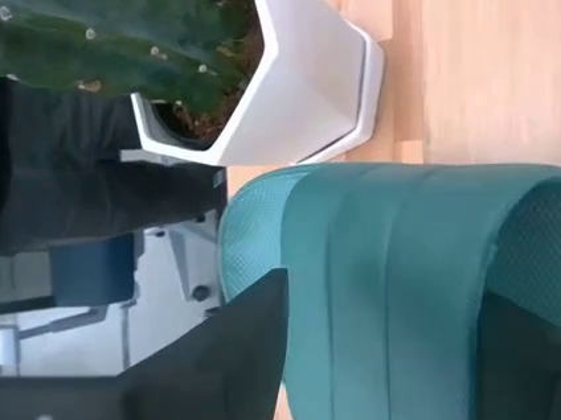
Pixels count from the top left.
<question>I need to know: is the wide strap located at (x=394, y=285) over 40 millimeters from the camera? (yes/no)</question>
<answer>yes</answer>
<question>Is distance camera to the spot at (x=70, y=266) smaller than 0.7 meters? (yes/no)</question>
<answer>no</answer>
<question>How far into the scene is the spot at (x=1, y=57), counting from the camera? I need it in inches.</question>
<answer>7.6 inches</answer>
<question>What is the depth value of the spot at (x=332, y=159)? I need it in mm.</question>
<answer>358 millimeters</answer>
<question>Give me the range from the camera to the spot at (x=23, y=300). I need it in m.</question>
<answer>1.693 meters</answer>
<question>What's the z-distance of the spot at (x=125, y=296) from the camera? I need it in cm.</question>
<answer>142.5 centimeters</answer>
